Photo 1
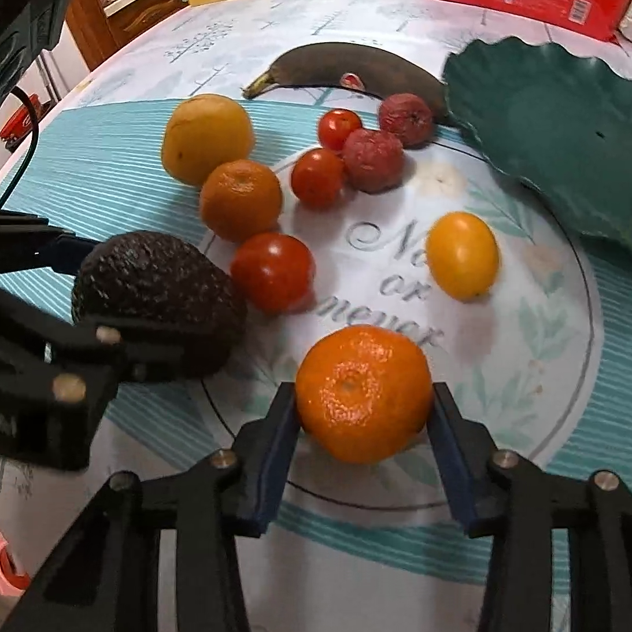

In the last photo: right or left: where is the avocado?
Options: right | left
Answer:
left
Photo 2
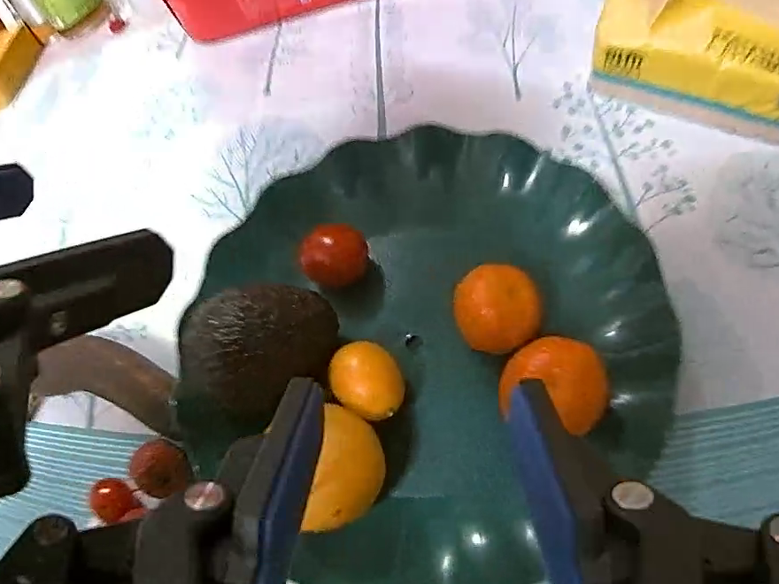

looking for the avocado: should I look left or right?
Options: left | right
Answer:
left
